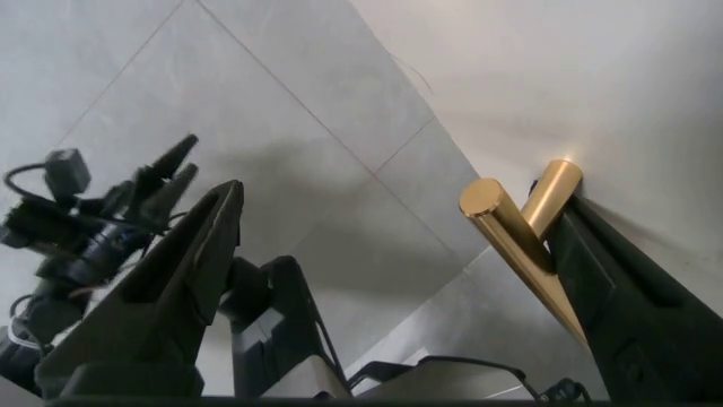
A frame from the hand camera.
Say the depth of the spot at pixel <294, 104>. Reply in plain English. Looking through the camera, the spot at pixel <294, 104> is about 51.4 centimeters away.
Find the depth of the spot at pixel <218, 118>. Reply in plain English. The spot at pixel <218, 118> is at a depth of 50.7 centimeters.
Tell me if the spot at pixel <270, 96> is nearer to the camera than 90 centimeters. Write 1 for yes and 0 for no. 1
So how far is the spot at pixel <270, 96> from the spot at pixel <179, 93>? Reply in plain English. The spot at pixel <270, 96> and the spot at pixel <179, 93> are 11.6 centimeters apart.
